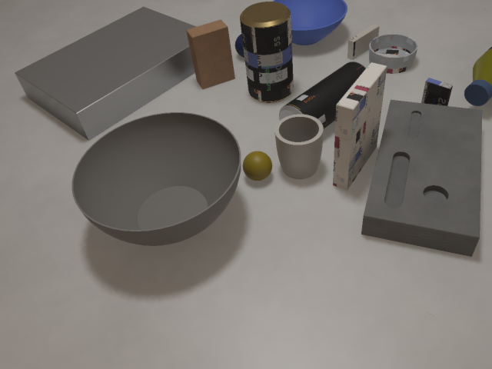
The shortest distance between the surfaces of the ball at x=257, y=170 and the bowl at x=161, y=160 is 2.7 centimeters.
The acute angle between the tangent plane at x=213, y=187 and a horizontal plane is 46 degrees.
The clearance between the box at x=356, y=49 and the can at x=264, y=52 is 10.8 centimeters.
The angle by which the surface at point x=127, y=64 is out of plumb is 90 degrees.
